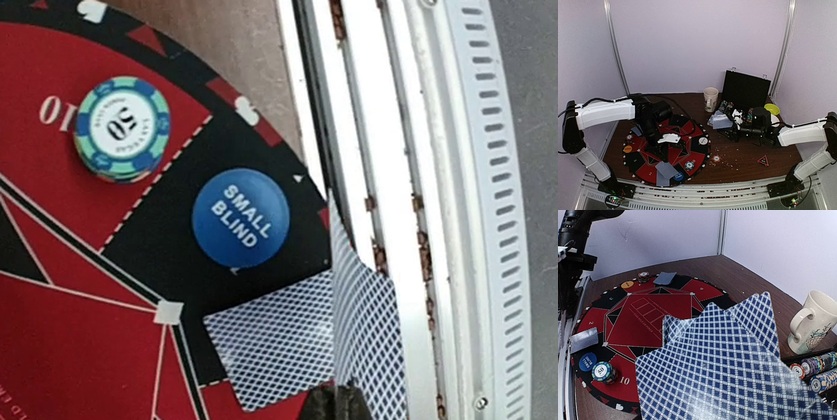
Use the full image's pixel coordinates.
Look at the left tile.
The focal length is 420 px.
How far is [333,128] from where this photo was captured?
0.222 metres

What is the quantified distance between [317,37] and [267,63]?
0.107 ft

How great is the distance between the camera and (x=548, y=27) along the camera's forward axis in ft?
0.817

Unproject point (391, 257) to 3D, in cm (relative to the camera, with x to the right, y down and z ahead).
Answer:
(6.4, 2.7, 23.5)

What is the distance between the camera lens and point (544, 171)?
10.06 inches

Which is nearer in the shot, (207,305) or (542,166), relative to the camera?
(207,305)

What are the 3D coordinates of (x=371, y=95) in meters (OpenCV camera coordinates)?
(0.051, -0.063, 0.224)

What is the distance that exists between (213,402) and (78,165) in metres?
0.141

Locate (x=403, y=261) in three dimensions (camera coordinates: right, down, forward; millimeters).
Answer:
(71, 30, 237)

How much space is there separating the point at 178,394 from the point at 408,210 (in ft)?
0.537

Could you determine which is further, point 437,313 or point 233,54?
point 437,313

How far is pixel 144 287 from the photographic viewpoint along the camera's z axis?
203 mm

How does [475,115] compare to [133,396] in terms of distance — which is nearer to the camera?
[133,396]

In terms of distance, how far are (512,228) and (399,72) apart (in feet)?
0.420

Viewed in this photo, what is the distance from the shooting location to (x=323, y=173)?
225 millimetres

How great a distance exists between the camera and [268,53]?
0.686 ft

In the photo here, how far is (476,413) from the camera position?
0.258 meters

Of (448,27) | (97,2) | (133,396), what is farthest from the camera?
(448,27)

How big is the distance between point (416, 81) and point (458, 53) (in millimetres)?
38

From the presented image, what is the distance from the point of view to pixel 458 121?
9.27 inches

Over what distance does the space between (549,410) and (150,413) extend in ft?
1.020

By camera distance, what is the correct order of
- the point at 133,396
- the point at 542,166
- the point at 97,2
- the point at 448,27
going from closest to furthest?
1. the point at 97,2
2. the point at 133,396
3. the point at 448,27
4. the point at 542,166

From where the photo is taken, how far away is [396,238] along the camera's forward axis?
235mm
